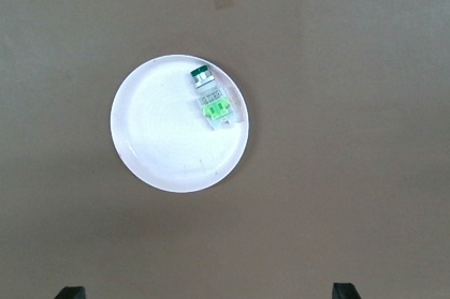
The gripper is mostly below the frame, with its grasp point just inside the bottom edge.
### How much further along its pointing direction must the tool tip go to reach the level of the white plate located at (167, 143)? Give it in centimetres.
40.9

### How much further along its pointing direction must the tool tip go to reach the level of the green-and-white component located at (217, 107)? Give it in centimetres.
37.6

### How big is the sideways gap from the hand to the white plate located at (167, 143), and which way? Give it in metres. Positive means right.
-0.088

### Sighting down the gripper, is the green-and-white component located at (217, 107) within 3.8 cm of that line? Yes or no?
no

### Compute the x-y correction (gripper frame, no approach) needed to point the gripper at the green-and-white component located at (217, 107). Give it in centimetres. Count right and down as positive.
[-1.7, -6.6]

